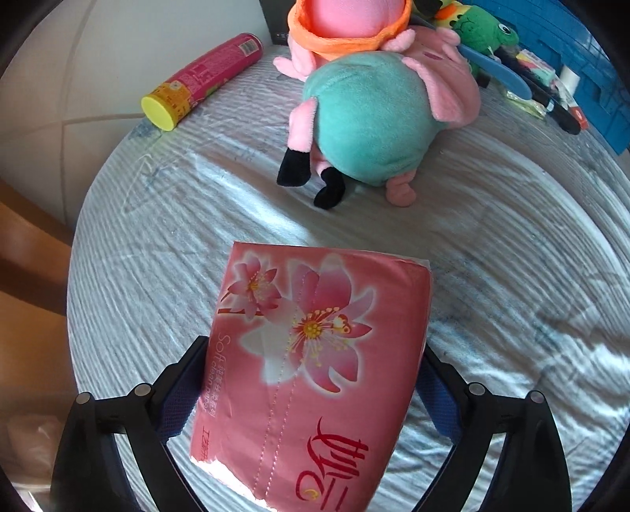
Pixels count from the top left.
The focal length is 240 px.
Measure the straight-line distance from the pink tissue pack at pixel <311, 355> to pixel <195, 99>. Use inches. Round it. 14
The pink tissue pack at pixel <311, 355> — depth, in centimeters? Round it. 8
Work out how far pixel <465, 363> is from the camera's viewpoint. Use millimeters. 118
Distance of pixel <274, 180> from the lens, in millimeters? 186
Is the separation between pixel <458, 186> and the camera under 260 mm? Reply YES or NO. YES
